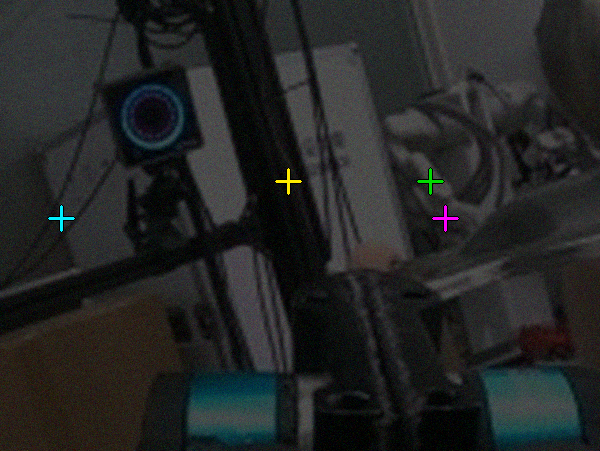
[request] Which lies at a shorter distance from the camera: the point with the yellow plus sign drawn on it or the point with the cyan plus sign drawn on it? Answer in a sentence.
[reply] The nearer to the camera, of the point with the yellow plus sign drawn on it and the point with the cyan plus sign drawn on it, is the point with the yellow plus sign drawn on it.
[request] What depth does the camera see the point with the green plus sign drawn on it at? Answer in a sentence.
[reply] The picture puts the point with the green plus sign drawn on it at a depth of 2.89 m.
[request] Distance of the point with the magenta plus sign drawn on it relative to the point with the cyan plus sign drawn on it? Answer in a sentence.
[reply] The actual distance between the point with the cyan plus sign drawn on it and the point with the magenta plus sign drawn on it is close to 1.33 m.
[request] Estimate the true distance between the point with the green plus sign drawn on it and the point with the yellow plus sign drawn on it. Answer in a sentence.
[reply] The point with the green plus sign drawn on it and the point with the yellow plus sign drawn on it are 1.60 m apart.
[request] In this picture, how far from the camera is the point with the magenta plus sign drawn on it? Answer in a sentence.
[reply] The distance from the camera to the point with the magenta plus sign drawn on it is 2.89 m.
